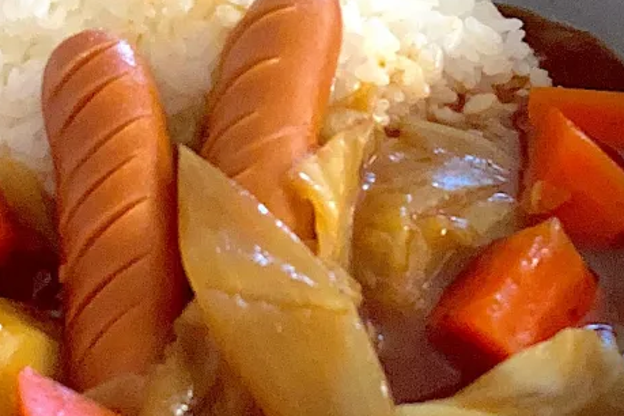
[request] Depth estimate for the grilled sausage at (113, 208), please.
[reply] approximately 370 millimetres
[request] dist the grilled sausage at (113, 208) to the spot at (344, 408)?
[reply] approximately 62 millimetres
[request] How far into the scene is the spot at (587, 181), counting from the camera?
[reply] approximately 400 millimetres
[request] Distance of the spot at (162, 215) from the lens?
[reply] approximately 371 millimetres
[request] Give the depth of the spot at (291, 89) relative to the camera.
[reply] approximately 386 millimetres
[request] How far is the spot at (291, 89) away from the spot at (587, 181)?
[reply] approximately 63 millimetres
